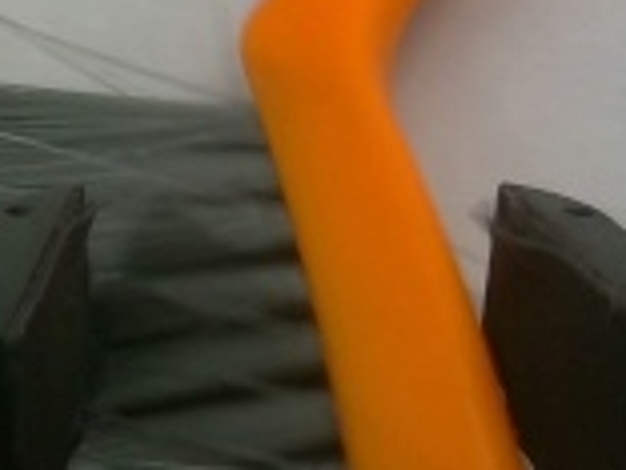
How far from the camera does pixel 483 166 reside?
0.132 metres

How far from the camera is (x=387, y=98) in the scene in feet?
0.356

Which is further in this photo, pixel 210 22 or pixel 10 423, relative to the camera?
pixel 210 22

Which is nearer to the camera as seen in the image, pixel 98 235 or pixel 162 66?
pixel 98 235

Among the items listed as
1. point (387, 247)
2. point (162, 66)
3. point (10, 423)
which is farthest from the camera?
point (162, 66)

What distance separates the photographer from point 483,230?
0.419 ft

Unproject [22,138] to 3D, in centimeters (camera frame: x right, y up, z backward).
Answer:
(-4.5, 1.5, -13.0)

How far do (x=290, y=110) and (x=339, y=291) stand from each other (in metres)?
0.025

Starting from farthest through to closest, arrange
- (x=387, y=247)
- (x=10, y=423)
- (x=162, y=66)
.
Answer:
(x=162, y=66) > (x=387, y=247) > (x=10, y=423)

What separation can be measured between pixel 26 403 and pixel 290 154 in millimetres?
46

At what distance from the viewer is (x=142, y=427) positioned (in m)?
0.099

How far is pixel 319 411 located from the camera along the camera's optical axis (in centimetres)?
9.9

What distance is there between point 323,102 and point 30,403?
0.052 meters

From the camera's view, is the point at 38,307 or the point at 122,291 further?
the point at 122,291

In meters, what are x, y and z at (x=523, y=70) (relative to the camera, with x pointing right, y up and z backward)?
(0.032, 0.025, -0.137)

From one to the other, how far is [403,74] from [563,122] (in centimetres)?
2.5

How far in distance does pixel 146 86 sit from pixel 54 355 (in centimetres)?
7.0

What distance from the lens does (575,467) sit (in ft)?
0.272

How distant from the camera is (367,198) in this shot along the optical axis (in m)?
0.099

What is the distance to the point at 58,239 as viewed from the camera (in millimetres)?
85

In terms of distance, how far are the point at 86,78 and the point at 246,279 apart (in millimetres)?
55

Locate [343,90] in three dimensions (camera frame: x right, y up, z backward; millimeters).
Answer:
(3, 17, -106)

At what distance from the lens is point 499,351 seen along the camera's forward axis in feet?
0.316
